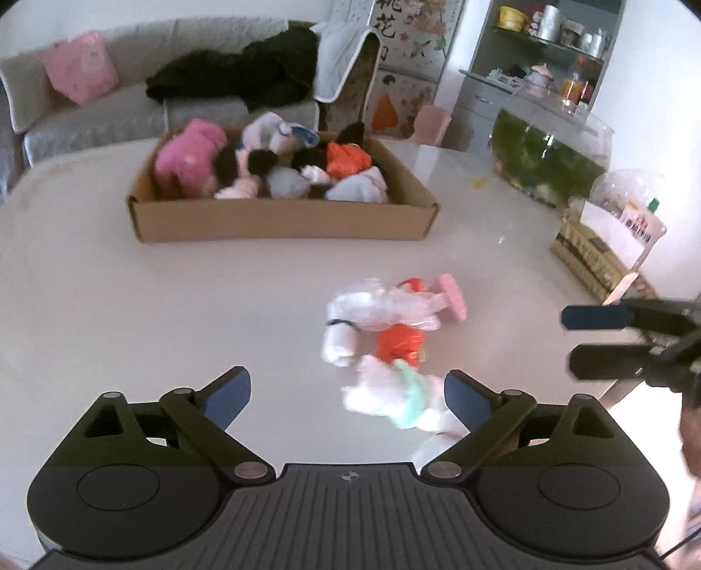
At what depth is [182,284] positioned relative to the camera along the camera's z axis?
25.9cm

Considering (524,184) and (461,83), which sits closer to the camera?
(524,184)

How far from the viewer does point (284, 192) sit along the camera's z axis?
0.338 metres

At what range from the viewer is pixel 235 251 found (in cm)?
30.3

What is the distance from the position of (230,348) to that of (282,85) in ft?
3.848

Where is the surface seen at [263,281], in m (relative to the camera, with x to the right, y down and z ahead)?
(-0.076, -0.018, 0.283)

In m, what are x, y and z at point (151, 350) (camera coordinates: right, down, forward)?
(-0.145, 0.036, 0.208)

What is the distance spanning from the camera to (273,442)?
187 millimetres

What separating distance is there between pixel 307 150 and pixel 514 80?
1.424 metres

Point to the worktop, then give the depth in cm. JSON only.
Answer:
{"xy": [131, 307], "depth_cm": 22.9}

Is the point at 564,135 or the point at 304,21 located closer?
the point at 564,135

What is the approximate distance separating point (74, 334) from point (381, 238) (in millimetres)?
325

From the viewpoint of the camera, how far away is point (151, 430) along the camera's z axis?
0.247 feet

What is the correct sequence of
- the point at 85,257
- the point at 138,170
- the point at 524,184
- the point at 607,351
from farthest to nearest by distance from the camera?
the point at 524,184
the point at 138,170
the point at 85,257
the point at 607,351

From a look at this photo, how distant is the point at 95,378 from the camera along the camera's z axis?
179 millimetres

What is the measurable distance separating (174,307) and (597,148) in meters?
0.815

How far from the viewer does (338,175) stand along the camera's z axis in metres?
0.366

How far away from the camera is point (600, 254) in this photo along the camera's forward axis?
0.390 meters
